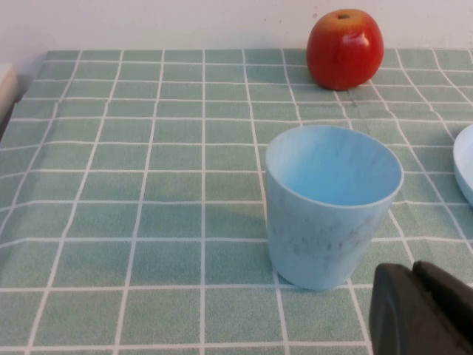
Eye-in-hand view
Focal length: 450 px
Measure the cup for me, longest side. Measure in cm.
close to 10.5 cm
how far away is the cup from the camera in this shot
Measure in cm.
About 24.1 cm from the camera.
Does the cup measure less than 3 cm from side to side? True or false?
false
